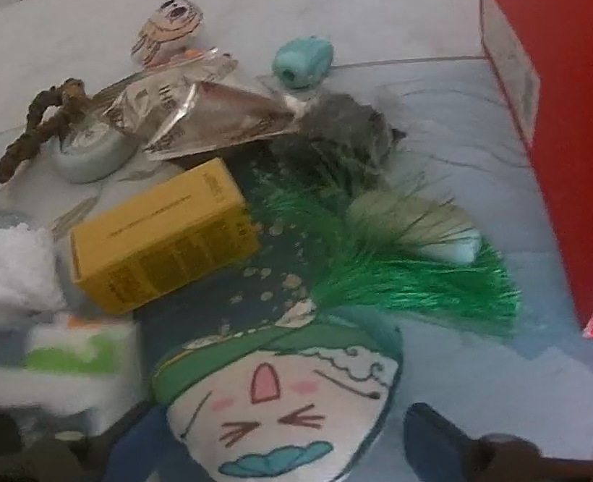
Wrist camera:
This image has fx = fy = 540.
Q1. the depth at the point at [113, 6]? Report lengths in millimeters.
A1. 459 millimeters

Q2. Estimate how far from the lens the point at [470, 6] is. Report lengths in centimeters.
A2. 33.6 centimeters

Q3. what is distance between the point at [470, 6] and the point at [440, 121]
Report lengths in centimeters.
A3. 13.7 centimeters

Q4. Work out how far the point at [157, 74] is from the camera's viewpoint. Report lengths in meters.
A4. 0.249 meters

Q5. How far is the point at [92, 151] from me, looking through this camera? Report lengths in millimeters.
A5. 281 millimeters

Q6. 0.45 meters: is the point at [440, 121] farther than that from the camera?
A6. No

